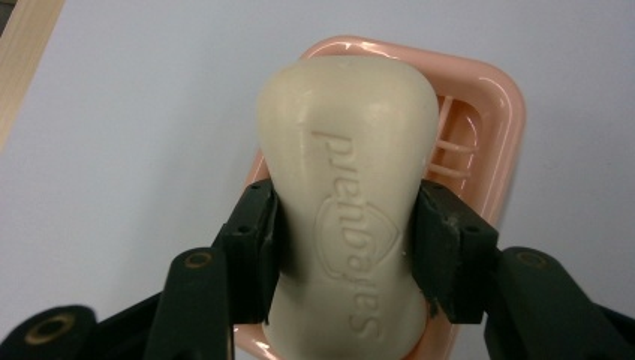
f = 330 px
Prompt: Which is closer: the cream soap bar at (348, 203), the pink soap dish at (491, 128)?
Response: The cream soap bar

Prompt: Tell me the distance from the viewpoint to the spot at pixel (402, 90).
Response: Approximately 8.0 centimetres

Prompt: What's the distance from my viewpoint to the spot at pixel (538, 51)?
Response: Approximately 13.9 centimetres

